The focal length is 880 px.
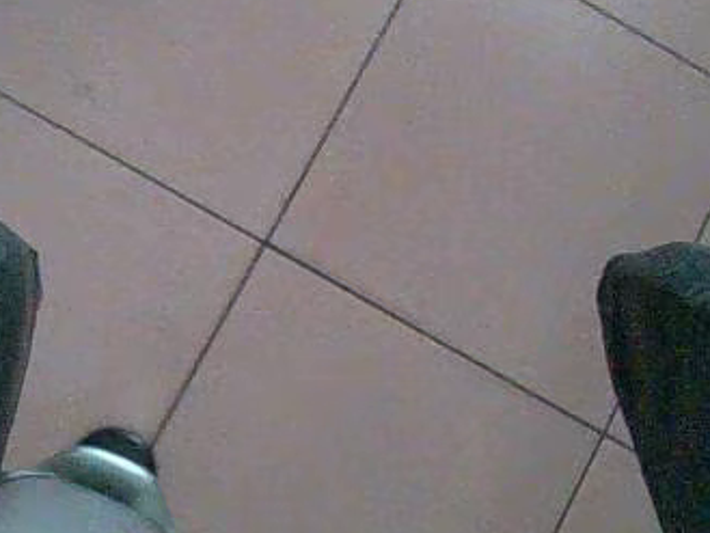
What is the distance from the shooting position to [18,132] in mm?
610

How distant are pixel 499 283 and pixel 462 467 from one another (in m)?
0.143

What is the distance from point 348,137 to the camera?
0.680 metres

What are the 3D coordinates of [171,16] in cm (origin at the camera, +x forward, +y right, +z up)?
(64.6, -13.9, 19.1)

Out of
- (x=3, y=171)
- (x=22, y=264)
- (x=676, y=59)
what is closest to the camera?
(x=22, y=264)

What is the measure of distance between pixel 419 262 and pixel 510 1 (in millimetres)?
228

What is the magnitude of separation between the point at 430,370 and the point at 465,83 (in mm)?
228

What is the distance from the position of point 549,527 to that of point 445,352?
154 mm

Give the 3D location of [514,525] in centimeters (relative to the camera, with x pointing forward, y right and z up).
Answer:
(69.4, 11.8, -19.5)

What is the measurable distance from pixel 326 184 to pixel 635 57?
0.286m

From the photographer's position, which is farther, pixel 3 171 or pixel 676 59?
pixel 676 59

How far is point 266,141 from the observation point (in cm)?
66.2

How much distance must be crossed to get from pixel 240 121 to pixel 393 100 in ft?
0.404

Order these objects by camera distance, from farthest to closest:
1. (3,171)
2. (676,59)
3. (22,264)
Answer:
(676,59) > (3,171) > (22,264)

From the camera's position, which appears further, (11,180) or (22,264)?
(11,180)

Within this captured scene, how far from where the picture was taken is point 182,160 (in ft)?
2.109

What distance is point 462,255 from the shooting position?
0.700m

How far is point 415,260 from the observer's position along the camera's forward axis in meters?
0.689

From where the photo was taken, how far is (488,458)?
693 millimetres

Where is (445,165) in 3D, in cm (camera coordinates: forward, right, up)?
(70.1, 6.9, 8.0)

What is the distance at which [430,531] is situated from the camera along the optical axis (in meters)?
0.676

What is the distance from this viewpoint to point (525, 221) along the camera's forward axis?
0.716 m
